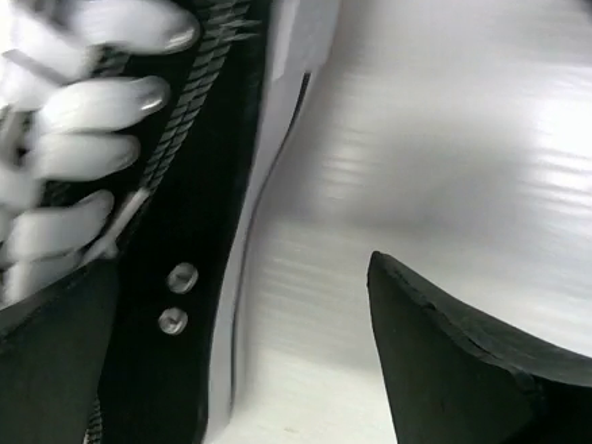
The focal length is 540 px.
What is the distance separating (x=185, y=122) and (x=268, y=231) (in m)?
0.073

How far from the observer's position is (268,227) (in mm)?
189

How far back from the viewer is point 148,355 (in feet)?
0.503

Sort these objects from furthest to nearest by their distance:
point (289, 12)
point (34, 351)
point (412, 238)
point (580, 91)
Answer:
point (412, 238)
point (580, 91)
point (289, 12)
point (34, 351)

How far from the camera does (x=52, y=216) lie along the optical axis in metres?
0.119

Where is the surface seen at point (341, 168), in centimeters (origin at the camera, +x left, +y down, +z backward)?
(-1.4, -1.7, -17.1)

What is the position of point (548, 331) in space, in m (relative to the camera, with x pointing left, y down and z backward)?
(-0.078, 0.034, -0.172)

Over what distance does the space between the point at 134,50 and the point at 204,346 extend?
0.089 m

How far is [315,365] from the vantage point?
0.208 metres

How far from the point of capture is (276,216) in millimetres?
186

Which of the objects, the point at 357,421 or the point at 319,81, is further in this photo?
the point at 357,421

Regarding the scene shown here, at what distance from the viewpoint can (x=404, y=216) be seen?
0.562 feet

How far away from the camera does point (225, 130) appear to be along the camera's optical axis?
0.128 m

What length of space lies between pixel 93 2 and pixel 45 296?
63mm

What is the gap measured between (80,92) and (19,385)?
0.199ft

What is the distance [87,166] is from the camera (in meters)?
0.118

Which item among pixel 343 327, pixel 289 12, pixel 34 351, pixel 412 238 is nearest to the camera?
pixel 34 351

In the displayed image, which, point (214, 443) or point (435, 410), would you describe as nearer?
point (435, 410)

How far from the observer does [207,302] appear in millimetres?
152

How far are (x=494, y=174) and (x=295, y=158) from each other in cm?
6.0

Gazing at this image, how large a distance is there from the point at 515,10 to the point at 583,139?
3.9 centimetres

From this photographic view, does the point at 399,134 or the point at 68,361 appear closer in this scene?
the point at 68,361

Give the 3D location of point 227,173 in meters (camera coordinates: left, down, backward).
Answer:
(0.017, -0.012, -0.134)
